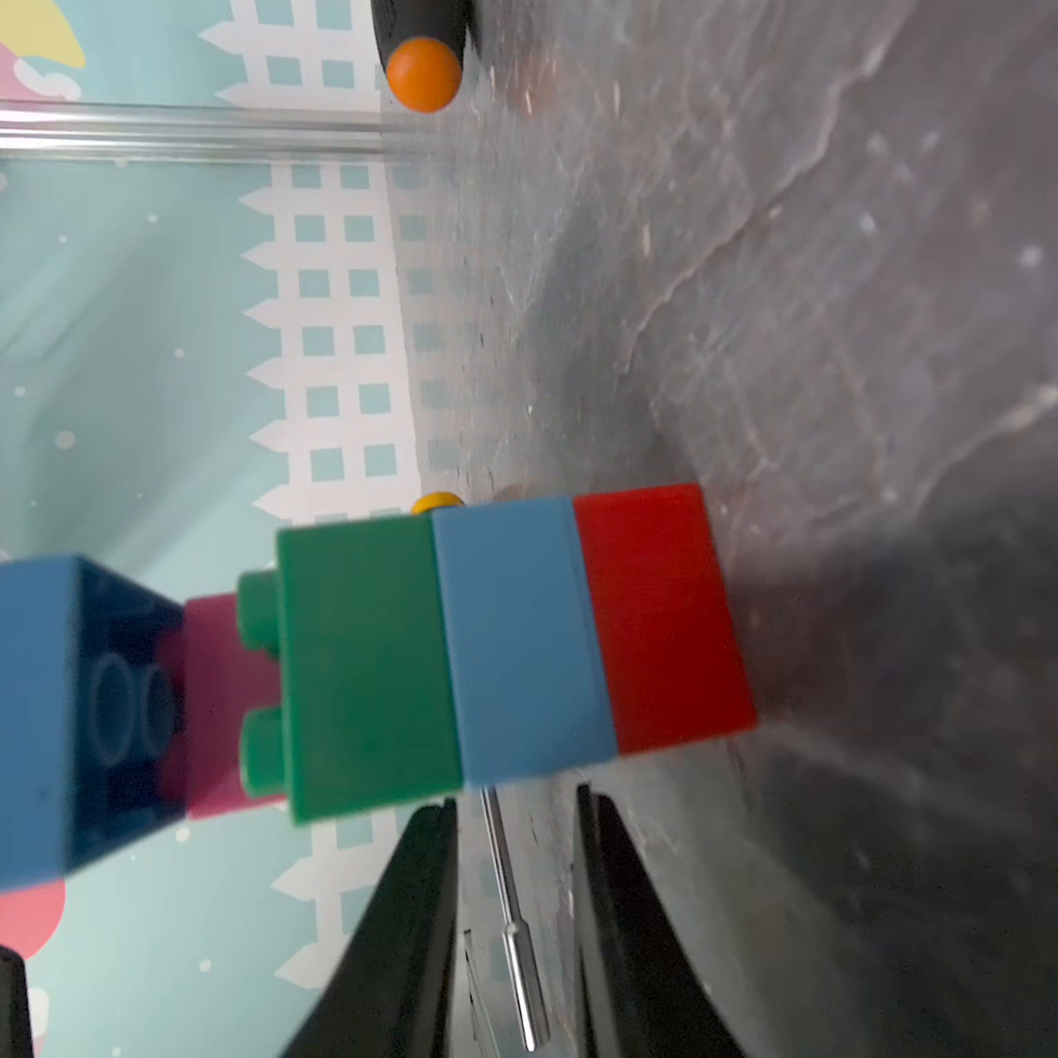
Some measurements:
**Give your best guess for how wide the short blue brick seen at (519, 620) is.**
Best guess: 18 mm.

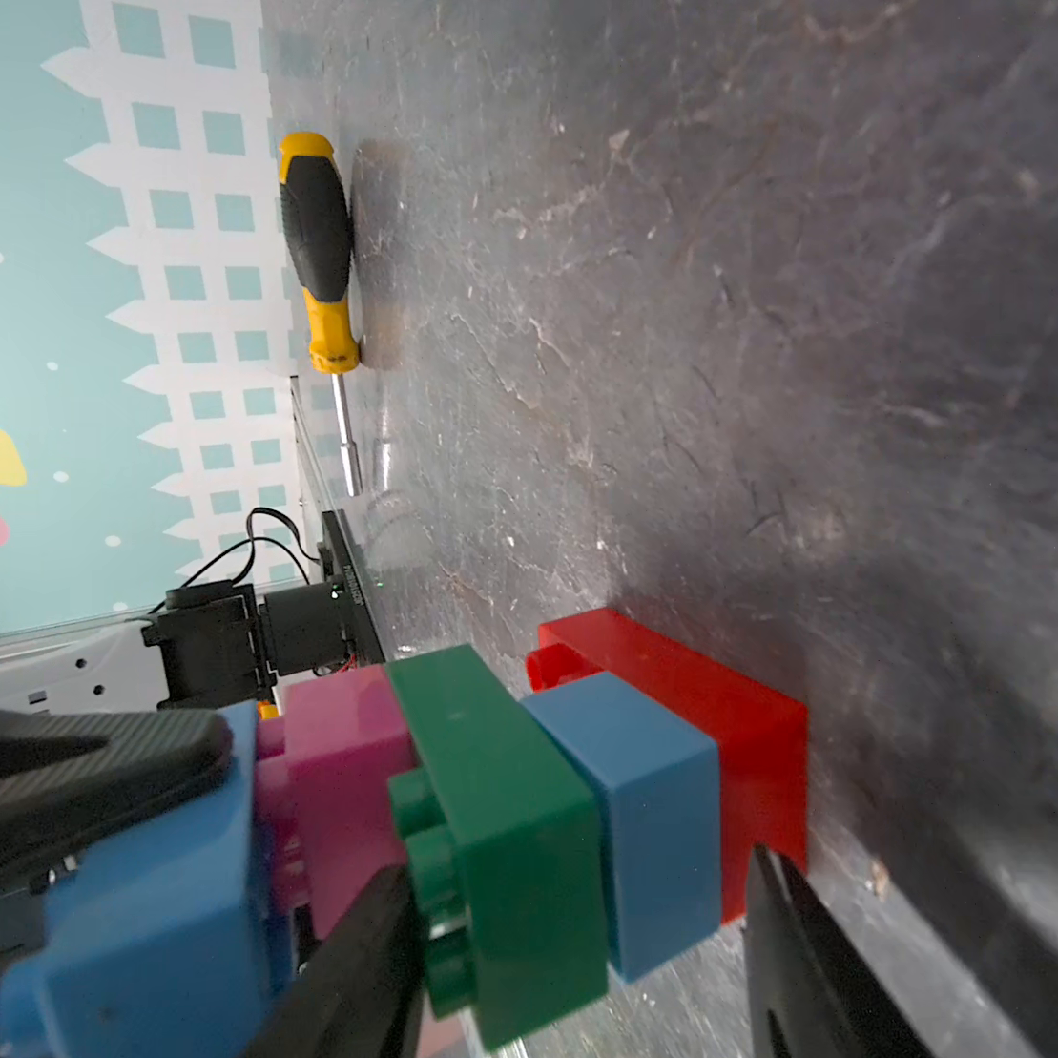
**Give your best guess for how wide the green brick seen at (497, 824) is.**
Best guess: 25 mm.

